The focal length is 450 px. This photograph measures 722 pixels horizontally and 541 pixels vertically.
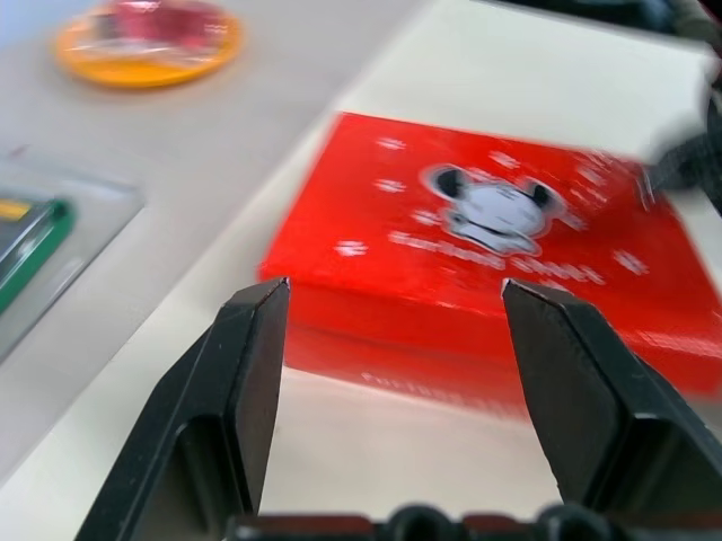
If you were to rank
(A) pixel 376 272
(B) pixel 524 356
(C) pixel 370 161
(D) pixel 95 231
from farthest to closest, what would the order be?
(D) pixel 95 231
(C) pixel 370 161
(A) pixel 376 272
(B) pixel 524 356

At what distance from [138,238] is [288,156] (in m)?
0.140

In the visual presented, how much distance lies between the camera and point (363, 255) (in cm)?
20.6

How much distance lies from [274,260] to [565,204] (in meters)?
0.156

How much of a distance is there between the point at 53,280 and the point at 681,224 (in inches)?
14.78

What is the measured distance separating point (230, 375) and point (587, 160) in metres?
0.265

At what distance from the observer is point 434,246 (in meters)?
0.211

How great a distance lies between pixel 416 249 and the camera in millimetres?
210

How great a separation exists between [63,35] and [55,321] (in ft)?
1.141

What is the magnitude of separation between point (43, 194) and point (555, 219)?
1.183 feet

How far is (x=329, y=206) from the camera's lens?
228 millimetres

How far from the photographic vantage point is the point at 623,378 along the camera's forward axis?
0.064m

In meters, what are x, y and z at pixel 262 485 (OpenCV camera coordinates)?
(-0.016, 0.036, 0.073)

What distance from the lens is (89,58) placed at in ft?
1.410

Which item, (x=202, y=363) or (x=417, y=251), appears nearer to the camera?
(x=202, y=363)

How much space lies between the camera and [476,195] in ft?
0.782

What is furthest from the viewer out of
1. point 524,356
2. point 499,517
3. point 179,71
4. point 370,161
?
point 179,71

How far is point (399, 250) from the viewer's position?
8.22 inches

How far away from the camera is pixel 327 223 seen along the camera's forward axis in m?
0.220

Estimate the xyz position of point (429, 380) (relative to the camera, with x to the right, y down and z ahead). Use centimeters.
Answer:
(3.7, 5.8, 23.4)

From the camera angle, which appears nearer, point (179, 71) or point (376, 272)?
point (376, 272)

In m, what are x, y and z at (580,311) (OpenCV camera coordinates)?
(0.038, 0.007, 0.076)

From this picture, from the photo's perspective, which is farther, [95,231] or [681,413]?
[95,231]
